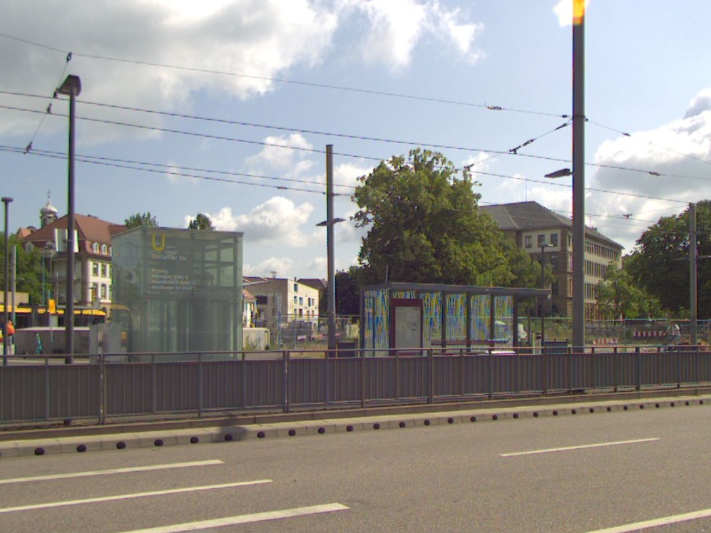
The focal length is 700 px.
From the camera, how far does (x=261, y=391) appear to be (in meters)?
10.8

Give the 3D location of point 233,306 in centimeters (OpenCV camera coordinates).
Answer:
(-393, 125, 2240)

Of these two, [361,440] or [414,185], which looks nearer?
[361,440]

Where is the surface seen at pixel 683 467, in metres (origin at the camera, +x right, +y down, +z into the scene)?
(3.36, 1.99, 7.24)

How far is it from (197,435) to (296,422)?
1.54 meters

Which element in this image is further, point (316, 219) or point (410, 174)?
point (410, 174)

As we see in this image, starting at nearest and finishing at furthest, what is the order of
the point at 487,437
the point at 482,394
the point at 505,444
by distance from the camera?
the point at 505,444, the point at 487,437, the point at 482,394

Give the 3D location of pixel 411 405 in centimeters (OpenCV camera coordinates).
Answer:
(97, 232, 1211)

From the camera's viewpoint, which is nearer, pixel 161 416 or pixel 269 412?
pixel 161 416

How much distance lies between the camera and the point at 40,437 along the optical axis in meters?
8.61

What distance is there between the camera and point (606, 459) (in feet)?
25.2

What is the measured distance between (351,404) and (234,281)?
11794mm

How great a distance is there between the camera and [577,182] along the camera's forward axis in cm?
1504

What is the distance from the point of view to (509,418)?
460 inches

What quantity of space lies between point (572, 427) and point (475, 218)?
233 feet

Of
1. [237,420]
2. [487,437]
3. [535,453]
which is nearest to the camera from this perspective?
[535,453]

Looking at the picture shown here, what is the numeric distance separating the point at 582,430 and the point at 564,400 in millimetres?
3537

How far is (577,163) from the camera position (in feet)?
49.7

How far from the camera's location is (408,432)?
9.89 meters

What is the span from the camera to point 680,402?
47.5 feet

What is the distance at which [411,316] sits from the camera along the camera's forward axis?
25.4m

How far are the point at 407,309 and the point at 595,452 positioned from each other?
17191 millimetres

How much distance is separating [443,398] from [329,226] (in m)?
12.1
